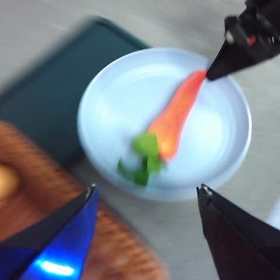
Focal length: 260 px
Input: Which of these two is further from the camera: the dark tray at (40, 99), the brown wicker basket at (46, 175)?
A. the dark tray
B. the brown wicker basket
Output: A
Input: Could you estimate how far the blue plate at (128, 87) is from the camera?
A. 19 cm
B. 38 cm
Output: B
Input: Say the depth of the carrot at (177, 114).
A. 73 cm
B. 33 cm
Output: B
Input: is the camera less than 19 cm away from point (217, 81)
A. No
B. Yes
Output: A
